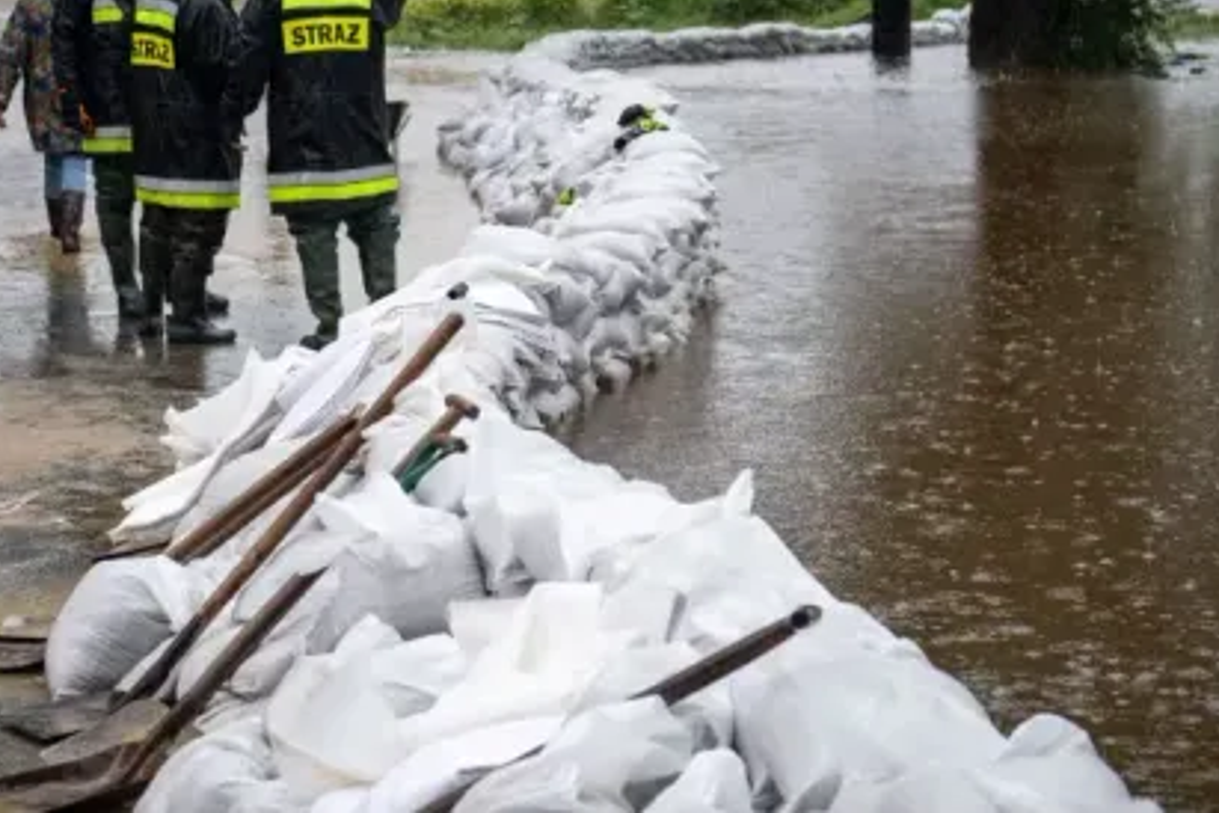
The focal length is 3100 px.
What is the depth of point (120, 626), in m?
6.516
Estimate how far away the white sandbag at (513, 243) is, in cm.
962.5
